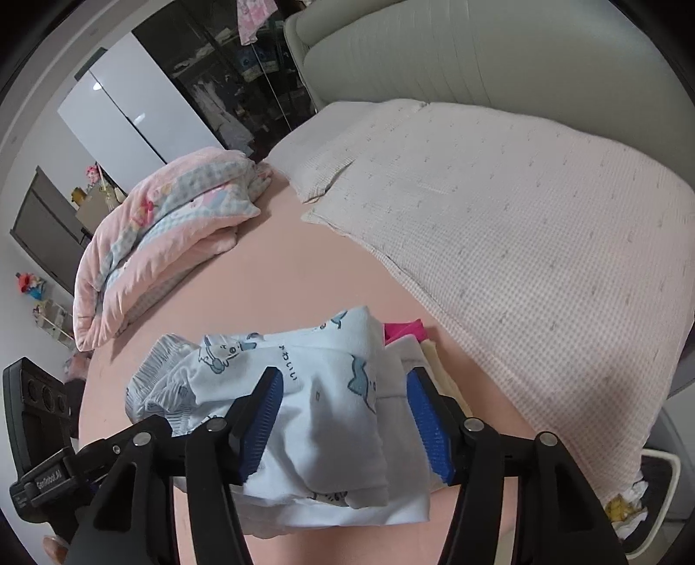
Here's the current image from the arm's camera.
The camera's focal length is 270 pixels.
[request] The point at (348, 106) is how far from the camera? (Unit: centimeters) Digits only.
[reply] 81.9
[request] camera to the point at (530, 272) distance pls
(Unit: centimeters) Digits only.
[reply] 22.9
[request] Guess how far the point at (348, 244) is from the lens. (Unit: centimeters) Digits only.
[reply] 48.4
